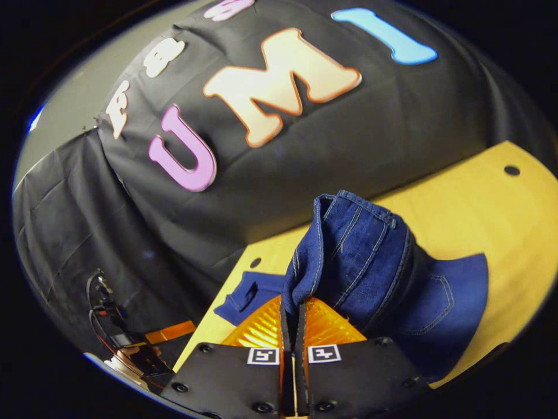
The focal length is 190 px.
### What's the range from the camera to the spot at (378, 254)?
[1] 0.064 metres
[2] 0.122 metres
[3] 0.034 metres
2

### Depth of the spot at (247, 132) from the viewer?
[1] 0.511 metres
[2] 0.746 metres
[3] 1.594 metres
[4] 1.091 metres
1

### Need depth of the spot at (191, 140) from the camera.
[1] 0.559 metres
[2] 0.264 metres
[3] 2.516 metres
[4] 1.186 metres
1

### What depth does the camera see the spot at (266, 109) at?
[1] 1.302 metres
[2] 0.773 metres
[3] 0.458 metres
3

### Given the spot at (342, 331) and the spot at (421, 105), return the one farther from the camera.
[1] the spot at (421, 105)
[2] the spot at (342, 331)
1

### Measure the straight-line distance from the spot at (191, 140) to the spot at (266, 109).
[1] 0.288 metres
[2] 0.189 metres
1

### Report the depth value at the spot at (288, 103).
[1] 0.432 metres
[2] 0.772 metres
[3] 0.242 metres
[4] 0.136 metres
1

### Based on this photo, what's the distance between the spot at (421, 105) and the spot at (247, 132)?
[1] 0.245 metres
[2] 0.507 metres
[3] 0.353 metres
2

